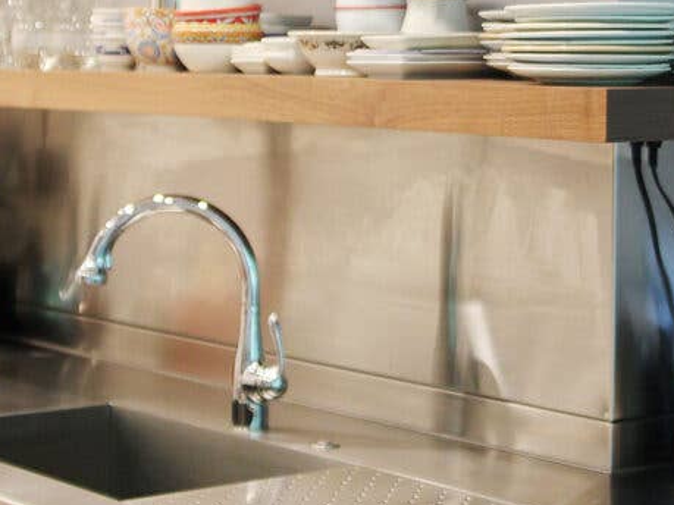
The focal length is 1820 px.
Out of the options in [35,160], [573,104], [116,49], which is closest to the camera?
[573,104]

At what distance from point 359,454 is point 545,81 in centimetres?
72

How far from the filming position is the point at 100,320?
11.4 ft

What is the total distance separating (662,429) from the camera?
2473mm

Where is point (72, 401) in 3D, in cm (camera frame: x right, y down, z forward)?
(-44, 25, 305)

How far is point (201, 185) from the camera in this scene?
320 centimetres

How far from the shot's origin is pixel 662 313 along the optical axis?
2453 millimetres

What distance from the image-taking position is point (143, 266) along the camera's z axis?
3358mm

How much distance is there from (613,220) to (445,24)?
1.12 feet

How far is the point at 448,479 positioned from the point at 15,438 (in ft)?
2.80

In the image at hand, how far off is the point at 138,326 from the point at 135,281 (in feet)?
0.27

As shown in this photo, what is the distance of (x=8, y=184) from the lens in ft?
12.4

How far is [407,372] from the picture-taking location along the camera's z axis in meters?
2.77

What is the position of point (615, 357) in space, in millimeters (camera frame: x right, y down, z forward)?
(369, 139, 2407)

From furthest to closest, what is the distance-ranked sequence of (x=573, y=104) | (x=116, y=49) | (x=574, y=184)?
1. (x=116, y=49)
2. (x=574, y=184)
3. (x=573, y=104)

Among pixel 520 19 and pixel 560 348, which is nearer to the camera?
pixel 520 19

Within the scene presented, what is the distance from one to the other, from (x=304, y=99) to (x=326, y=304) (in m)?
0.61

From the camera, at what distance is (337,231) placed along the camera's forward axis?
2.91 meters

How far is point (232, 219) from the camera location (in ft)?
9.92

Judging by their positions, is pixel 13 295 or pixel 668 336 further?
pixel 13 295

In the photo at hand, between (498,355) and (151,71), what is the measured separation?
705 millimetres

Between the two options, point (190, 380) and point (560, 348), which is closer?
point (560, 348)

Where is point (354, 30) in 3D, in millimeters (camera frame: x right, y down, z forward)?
(24, -301, 2454)
